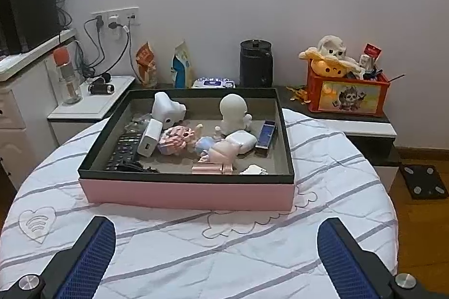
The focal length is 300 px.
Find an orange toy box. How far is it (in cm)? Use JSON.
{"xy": [346, 92], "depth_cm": 108.1}
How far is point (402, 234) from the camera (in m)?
1.08
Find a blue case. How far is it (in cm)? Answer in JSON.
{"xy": [265, 134], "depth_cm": 47.7}
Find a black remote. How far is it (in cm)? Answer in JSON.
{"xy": [122, 150], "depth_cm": 46.3}
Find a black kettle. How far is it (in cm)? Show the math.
Position in the image: (255, 63)
Edge pixels: (239, 63), (273, 63)
Size in the image = 273 − 239 = 34 px
Actual size ≈ 14.1 cm
Depth = focal length × actual size ÷ size in the image = 300 × 14.1 ÷ 34 = 124.4 cm
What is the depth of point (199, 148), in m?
0.44
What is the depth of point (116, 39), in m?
1.33
